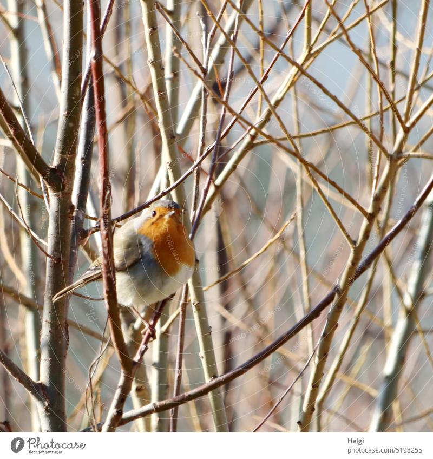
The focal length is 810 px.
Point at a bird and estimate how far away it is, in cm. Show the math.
Location: (146, 259)
Opposite edges: (53, 301), (182, 224)
Apparent size = sqrt((182 - 53)**2 + (301 - 224)**2) = 150 px
True size ~ 12.0 cm
Distance = focal length * true size / apparent size = 810 * 12.0 / 150 = 64.8 cm
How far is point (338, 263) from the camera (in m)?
0.810
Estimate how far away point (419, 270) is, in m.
0.621
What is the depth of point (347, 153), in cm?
84.9
